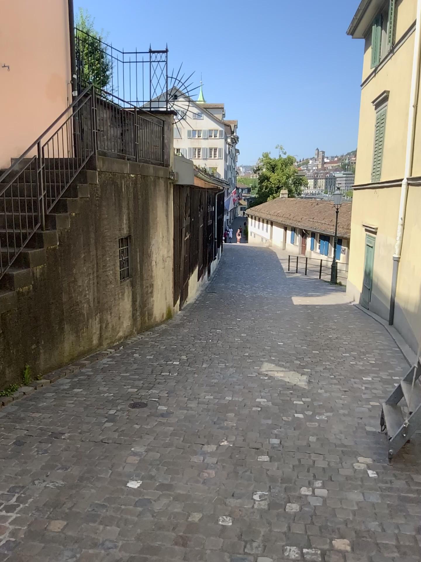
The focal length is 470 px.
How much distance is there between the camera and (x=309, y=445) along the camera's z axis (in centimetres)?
349

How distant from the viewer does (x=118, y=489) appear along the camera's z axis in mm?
2822

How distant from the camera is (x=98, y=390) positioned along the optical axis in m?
4.76

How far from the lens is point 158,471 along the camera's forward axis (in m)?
3.05

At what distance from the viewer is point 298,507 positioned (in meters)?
2.66

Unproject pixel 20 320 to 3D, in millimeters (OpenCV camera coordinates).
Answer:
(-1948, 418, 4754)

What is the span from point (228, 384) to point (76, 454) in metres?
2.05

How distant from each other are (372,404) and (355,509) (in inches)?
77.2

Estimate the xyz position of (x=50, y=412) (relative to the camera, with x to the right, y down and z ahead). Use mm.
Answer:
(-1411, 1168, 4102)

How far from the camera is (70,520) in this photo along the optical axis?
8.22ft

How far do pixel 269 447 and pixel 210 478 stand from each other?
0.64 metres

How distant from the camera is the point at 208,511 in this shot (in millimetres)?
2600

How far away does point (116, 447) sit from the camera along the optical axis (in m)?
3.41

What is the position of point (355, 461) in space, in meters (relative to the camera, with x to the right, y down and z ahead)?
(1.00, 1.26, 3.26)

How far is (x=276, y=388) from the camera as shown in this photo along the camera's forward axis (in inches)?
191
